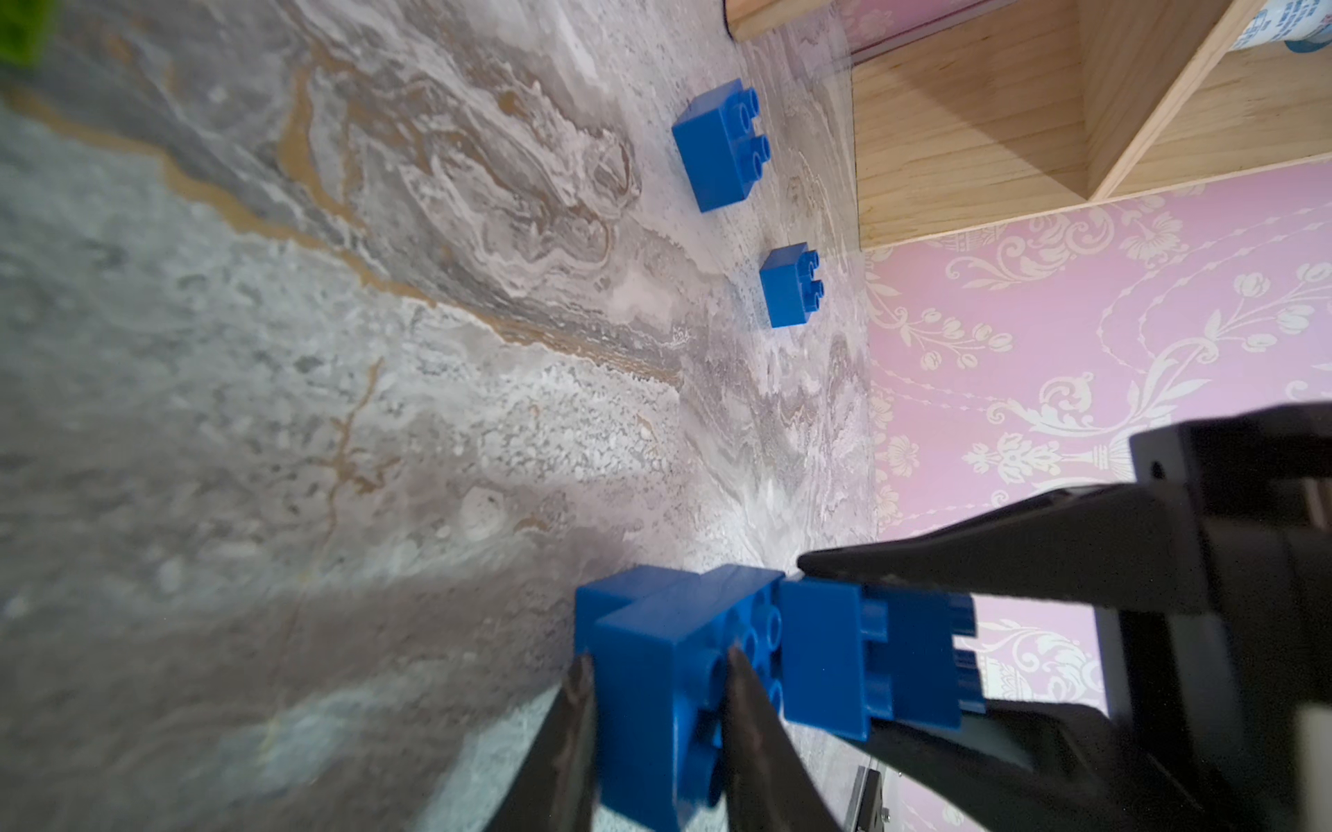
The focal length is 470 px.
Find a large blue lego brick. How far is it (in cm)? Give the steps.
Pixel: (871, 660)
Edge pixels: (782, 660), (973, 653)
Size in the image = √((973 − 782)² + (660 − 653)²) = 191 px
Actual size ≈ 4.8 cm
Distance = focal length × actual size ÷ size in the image = 470 × 4.8 ÷ 191 = 11.8 cm
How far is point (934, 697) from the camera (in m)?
0.112
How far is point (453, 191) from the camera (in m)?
0.092
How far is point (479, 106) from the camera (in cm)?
9.8
